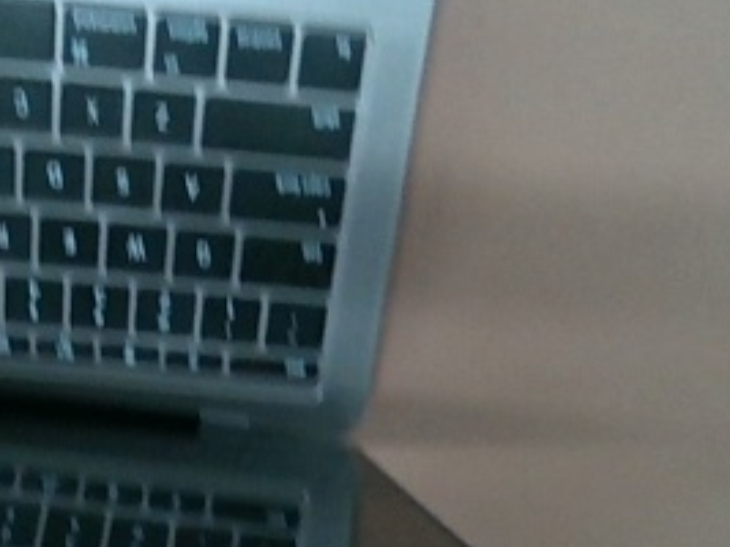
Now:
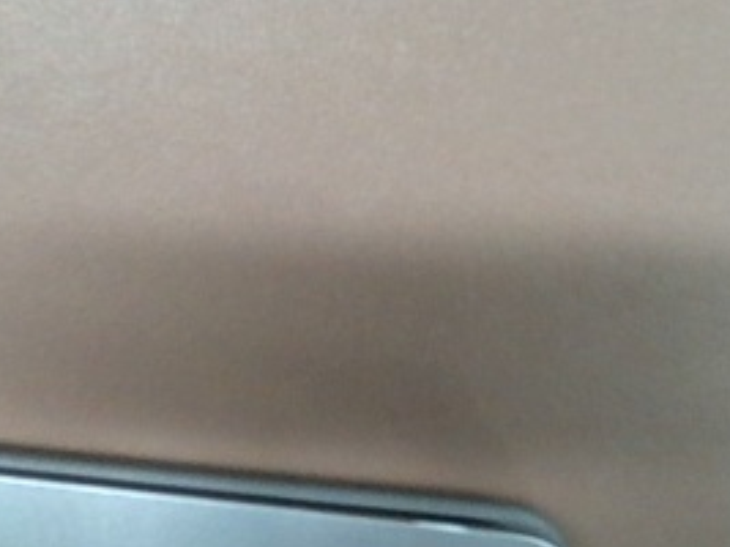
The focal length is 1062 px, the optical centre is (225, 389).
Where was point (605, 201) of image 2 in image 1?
out of view
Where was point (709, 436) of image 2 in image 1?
out of view
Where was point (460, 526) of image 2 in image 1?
out of view
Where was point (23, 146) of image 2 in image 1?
out of view
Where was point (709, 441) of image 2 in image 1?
out of view
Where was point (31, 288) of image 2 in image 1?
out of view
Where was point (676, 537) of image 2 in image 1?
out of view
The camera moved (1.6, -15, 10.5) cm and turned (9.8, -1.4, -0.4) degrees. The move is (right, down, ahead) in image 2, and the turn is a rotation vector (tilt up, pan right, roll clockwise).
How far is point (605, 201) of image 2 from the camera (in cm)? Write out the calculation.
Same point in image 1: out of view, so can't triangulate
Estimated depth ≈ 15.2 cm
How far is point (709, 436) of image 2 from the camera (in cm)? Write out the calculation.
Same point in image 1: out of view, so can't triangulate
Estimated depth ≈ 16.0 cm
